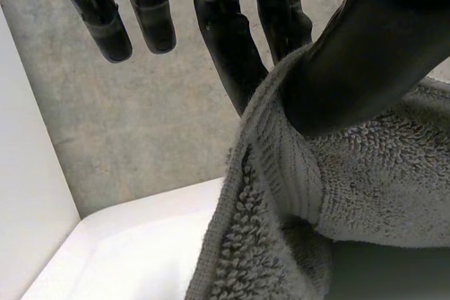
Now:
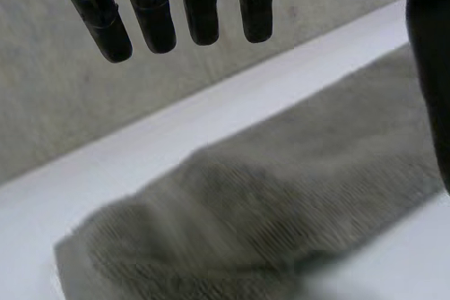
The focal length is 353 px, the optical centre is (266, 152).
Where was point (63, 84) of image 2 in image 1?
[235, 117]
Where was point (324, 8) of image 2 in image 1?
out of view
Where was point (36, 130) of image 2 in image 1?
[205, 151]
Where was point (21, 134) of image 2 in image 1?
[194, 152]
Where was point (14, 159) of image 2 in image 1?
[184, 171]
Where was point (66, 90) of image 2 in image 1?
[237, 122]
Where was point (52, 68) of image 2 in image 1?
[231, 103]
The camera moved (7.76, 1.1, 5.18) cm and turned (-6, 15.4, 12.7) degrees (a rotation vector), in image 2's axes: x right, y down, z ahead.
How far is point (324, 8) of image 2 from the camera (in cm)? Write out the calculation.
Same point in image 1: out of view, so can't triangulate
Estimated depth ≈ 77.1 cm
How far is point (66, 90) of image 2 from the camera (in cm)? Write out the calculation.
Same point in image 1: (237, 122)
Lens distortion: small
Corrected for the turn = (237, 122) rotated by (6, -15.4, -12.7) degrees = (126, 100)
Shift in x = 126 - 66 = 60 px
Pixels from centre = 126 - 266 = -140 px
Depth = (focal length × move right - pixels from centre × move ahead) / shift = (353 × 7.76 - (-140) × 5.18) / 60 = (2739.28 - (-725.2)) / 60 = 3464.48 / 60 = 57.7 cm
